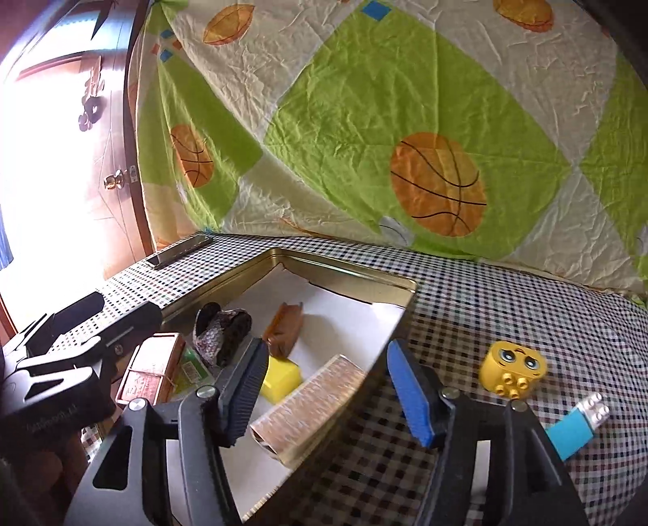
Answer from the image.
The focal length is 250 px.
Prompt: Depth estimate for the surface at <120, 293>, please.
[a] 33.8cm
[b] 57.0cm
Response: [a] 33.8cm

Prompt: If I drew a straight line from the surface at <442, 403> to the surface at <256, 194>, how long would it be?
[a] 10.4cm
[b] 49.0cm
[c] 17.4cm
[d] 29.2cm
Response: [b] 49.0cm

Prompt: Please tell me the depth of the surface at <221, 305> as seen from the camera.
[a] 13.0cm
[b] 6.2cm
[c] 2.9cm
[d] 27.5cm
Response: [d] 27.5cm

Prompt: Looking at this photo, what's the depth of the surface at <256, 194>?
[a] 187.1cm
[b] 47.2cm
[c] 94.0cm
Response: [b] 47.2cm

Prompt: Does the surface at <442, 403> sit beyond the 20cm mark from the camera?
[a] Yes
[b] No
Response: [b] No

